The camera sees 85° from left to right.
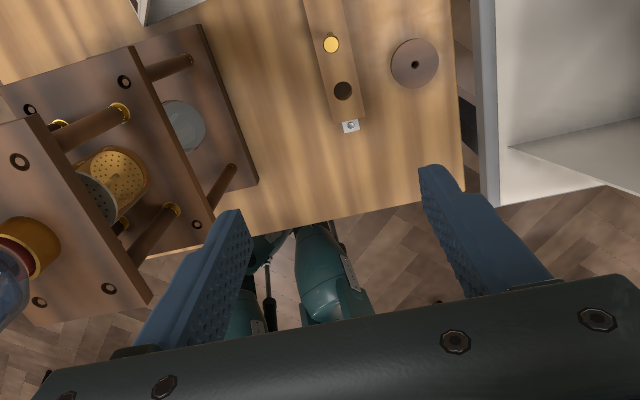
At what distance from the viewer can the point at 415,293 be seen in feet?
5.215

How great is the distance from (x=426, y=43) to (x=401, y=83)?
0.176 feet

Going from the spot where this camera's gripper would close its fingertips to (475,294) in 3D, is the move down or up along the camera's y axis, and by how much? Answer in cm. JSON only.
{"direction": "down", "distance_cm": 2.1}

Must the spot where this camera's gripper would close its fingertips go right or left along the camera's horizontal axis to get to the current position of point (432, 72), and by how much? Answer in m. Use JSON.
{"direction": "right", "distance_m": 0.138}

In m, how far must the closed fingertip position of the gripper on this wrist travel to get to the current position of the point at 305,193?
0.399

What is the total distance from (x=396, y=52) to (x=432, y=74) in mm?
55

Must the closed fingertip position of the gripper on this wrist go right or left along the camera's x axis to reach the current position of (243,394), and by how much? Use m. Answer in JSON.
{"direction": "left", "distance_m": 0.017}

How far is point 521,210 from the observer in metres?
1.375

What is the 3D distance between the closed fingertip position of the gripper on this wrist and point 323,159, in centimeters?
37.6

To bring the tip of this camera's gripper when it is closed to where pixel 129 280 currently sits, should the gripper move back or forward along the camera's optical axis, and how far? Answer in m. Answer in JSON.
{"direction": "forward", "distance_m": 0.104}

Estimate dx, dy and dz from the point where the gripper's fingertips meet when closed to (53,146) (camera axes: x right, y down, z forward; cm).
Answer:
(-16.9, -3.6, 6.3)

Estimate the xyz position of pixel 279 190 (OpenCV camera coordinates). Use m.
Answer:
(-0.063, -0.015, 0.549)

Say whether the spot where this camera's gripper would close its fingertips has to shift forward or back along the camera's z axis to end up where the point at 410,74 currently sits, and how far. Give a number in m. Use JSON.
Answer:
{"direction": "forward", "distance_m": 0.296}

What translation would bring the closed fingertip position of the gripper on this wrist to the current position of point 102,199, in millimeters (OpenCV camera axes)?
(-180, -4, 131)

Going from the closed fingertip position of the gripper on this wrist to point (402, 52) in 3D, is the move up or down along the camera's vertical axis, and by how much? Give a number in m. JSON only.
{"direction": "up", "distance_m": 0.187}

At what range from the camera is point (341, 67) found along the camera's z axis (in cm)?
44.0

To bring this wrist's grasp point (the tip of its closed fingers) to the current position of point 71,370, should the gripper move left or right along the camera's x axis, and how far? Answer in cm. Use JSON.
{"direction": "left", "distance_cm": 5.6}

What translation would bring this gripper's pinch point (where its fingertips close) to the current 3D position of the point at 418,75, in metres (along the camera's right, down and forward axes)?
(0.121, -0.162, 0.296)

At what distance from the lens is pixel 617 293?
0.182ft

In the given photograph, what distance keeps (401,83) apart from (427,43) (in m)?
0.054
